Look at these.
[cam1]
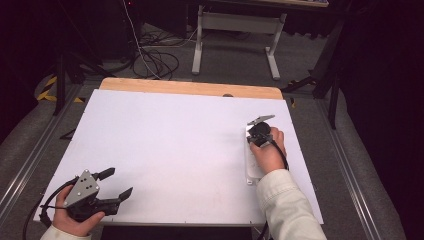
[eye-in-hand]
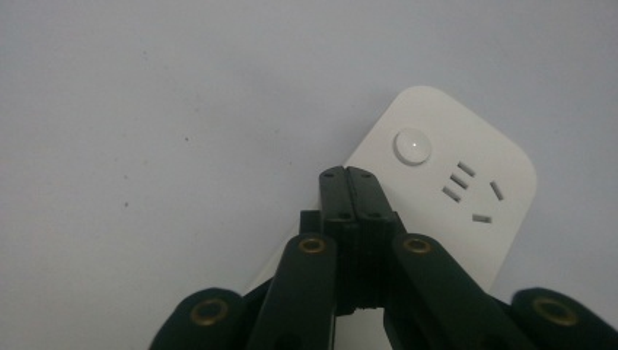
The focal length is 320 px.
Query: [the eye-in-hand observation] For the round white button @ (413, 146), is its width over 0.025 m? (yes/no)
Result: no
